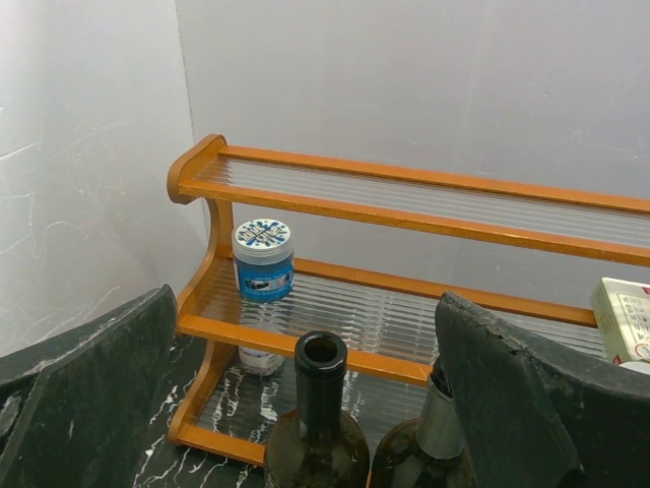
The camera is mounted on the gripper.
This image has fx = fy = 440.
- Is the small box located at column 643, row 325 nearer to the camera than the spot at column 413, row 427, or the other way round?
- The spot at column 413, row 427 is closer.
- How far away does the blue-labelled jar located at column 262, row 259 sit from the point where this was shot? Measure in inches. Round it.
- It's 17 in away.
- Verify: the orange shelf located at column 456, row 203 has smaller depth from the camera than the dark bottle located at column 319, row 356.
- no
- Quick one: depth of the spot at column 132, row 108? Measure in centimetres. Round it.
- It's roughly 51 cm from the lens.
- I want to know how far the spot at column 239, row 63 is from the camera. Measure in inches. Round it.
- Looks like 23 in.
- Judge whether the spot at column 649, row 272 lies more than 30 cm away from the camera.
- yes
